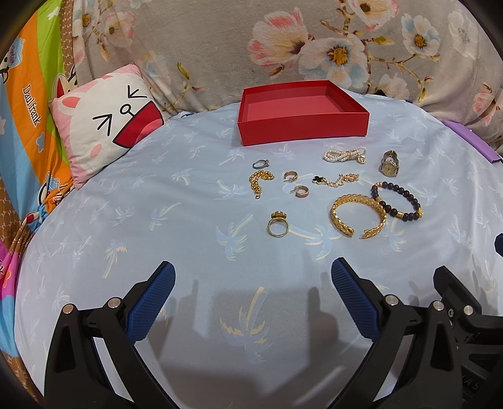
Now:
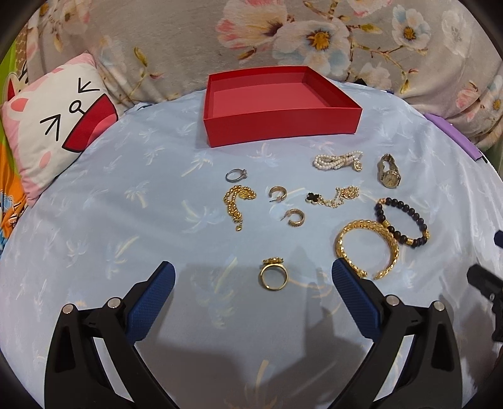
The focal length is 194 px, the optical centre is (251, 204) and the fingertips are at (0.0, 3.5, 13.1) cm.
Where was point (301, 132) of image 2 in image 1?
[317, 135]
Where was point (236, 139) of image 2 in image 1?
[264, 139]
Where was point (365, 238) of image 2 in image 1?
[358, 209]
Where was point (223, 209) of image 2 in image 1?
[247, 186]
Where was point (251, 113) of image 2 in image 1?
[275, 118]
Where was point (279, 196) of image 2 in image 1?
[291, 178]
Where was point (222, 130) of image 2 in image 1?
[252, 132]
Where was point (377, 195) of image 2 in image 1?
[375, 180]
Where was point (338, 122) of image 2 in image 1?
[349, 125]
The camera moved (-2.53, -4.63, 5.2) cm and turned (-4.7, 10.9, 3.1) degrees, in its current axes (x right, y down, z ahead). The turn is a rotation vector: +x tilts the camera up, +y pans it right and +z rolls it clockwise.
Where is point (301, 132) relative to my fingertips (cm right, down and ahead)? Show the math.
In image 1: (317, 135)
Lens distortion: too large to triangulate
Depth by eye ≈ 26.8 cm
Right of the camera ≈ 7.4 cm
Down from the camera ≈ -10.7 cm
Offset = (right, down, depth) - fingertips = (7.4, -10.7, 26.8) - (0.0, 3.5, 13.1) = (7.4, -14.2, 13.7) cm
Would closing now pinch that exact spot? no
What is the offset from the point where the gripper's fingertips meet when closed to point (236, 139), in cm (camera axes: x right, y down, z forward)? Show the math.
In image 1: (264, 139)
Lens distortion: small
With the camera's turn undone = (264, 139) rotated by (4.7, -10.9, -3.1) degrees = (223, 121)
Shift in y = 121 - 139 = -18 px
Pixels from centre = 121 - 204 = -83 px
Depth = (focal length × move down - pixels from centre × move ahead) / shift = (194 × (-4.63) - (-83) × 5.2) / (-18) = (-898.22 - (-431.6)) / (-18) = -466.62 / (-18) = 25.9 cm
Right of the camera ≈ -2.1 cm
Down from the camera ≈ -9.1 cm
Offset = (right, down, depth) - fingertips = (-2.1, -9.1, 25.9) - (0.0, 3.5, 13.1) = (-2.1, -12.6, 12.8) cm
Would closing now pinch that exact spot? no
